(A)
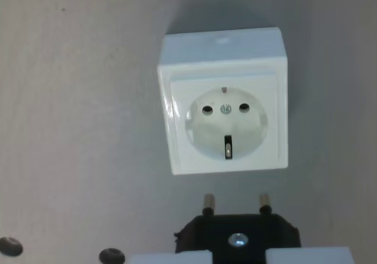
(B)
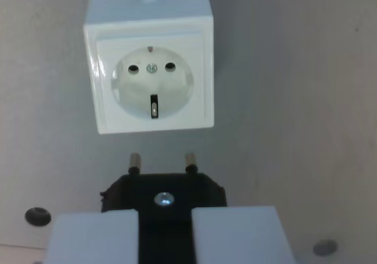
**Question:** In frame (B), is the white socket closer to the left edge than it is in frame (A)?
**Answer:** yes

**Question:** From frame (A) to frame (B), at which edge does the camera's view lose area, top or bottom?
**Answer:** top

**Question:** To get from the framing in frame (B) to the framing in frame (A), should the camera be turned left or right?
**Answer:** left

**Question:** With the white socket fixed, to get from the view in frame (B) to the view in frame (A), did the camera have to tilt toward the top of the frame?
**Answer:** yes

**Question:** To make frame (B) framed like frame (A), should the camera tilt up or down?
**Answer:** up

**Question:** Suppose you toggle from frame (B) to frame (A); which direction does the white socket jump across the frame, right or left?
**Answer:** right

